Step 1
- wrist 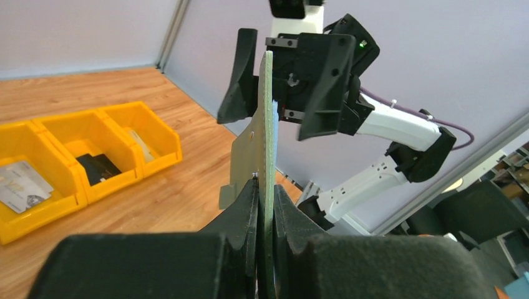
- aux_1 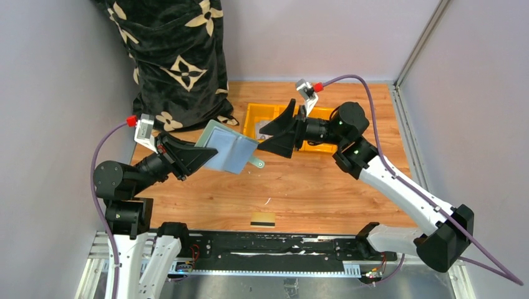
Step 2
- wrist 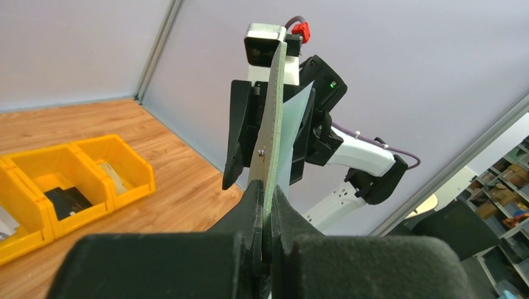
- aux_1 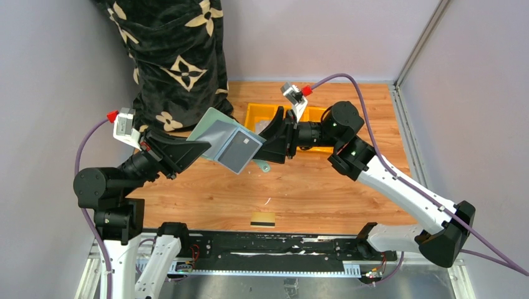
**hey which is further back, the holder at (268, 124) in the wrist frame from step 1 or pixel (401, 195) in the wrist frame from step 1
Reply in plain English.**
I'd go with pixel (401, 195) in the wrist frame from step 1.

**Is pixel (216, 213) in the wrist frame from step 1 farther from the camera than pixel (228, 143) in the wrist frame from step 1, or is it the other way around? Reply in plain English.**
Looks like pixel (228, 143) in the wrist frame from step 1.

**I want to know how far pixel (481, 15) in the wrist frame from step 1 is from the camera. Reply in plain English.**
Depth: 0.639 meters.

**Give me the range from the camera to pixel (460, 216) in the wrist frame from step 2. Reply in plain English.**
Its depth is about 2.301 meters.

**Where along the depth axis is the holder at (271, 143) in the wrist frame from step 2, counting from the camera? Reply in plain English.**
Close to 0.125 meters.

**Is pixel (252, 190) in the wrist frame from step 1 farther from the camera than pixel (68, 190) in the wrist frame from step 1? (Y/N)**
N.

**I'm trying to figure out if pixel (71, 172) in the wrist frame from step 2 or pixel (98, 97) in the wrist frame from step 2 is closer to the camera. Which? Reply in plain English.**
Pixel (71, 172) in the wrist frame from step 2, I think.

